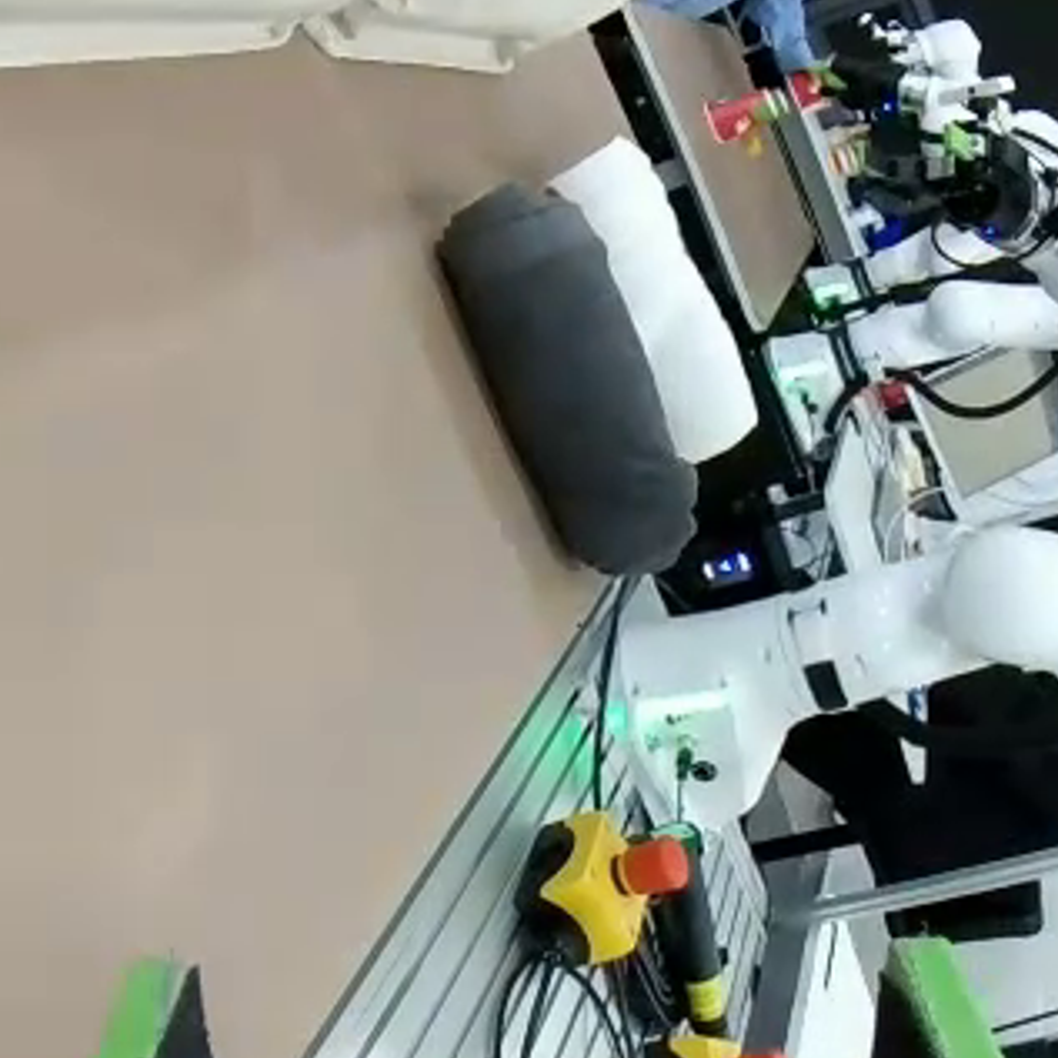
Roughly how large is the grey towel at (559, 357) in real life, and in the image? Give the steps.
Actual span ≈ 21.0 cm
Opposite edges: (495, 192), (642, 572)
Span in pixels = √((642 - 495)² + (572 - 192)²) = 407 px
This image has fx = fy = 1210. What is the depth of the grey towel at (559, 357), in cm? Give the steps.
Distance = focal length · actual span / span in pixels = 1210 · 21.0 / 407 = 62.4 cm
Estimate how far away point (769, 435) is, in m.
1.959
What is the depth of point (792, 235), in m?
2.552
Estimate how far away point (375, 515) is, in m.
0.480
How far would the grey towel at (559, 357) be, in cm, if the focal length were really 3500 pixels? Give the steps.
Distance = focal length · actual span / span in pixels = 3500 · 21.0 / 407 = 180.6 cm
